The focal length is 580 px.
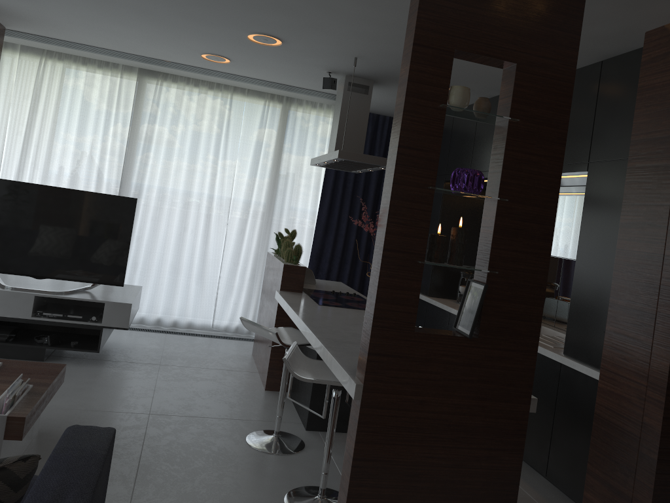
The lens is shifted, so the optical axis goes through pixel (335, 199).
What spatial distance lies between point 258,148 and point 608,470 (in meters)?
4.30

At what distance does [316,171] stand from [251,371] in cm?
231

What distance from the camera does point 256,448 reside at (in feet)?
10.8

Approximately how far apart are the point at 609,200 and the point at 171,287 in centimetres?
423

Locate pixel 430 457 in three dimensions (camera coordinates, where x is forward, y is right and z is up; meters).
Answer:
(2.27, 0.38, -1.01)

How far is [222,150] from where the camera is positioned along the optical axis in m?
6.02

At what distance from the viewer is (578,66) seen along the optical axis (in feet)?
12.1

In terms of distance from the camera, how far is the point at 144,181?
19.2ft

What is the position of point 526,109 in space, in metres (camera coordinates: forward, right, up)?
(2.36, 0.78, 0.37)

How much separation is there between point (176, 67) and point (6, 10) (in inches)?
58.0

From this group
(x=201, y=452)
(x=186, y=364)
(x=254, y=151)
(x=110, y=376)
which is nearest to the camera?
(x=201, y=452)

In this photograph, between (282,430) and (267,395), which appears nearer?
(282,430)

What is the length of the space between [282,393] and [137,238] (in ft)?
9.90

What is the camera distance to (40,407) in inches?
107

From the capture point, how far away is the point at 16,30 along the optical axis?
4.95 metres

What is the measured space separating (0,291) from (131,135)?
2134mm

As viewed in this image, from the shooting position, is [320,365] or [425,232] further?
[320,365]

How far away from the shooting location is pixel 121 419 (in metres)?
3.43

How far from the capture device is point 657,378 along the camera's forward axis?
2.58 meters

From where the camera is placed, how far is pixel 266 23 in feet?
12.3

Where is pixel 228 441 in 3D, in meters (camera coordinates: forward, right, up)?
(3.35, -0.62, -1.40)

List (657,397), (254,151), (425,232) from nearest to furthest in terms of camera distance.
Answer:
(425,232) → (657,397) → (254,151)
